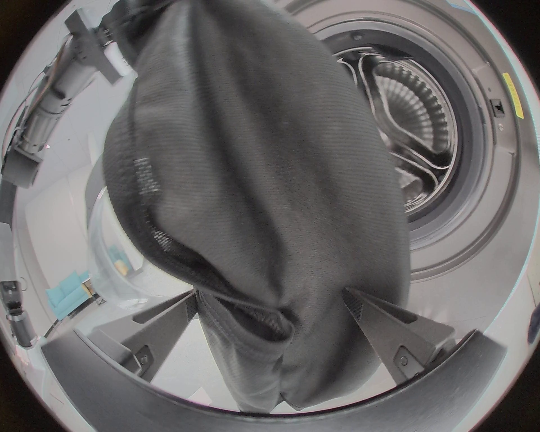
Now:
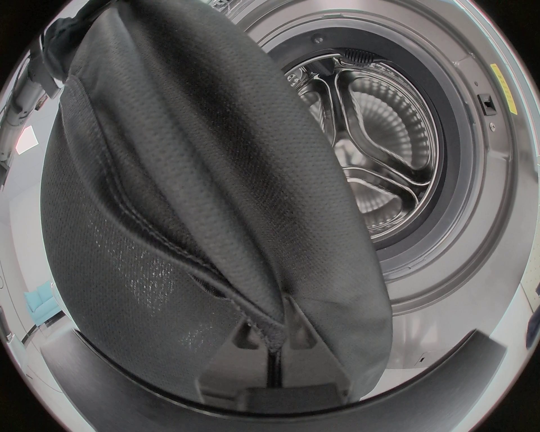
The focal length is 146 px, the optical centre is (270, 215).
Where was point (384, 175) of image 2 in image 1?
[406, 157]
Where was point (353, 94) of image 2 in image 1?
[376, 77]
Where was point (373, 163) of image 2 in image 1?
[395, 145]
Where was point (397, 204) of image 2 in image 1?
[418, 186]
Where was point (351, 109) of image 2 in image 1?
[375, 91]
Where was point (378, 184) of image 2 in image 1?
[401, 166]
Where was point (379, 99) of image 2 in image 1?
[401, 83]
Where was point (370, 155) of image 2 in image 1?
[394, 138]
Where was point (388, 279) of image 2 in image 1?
[412, 248]
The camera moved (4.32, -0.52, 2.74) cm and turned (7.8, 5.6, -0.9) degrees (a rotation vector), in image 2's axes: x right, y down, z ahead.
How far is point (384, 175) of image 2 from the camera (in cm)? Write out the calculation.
In image 1: (406, 157)
Lens distortion: too large to triangulate
Depth by eye ≈ 32.0 cm
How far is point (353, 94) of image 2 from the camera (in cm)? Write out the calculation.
In image 1: (376, 77)
Lens distortion: too large to triangulate
Depth by eye ≈ 29.5 cm
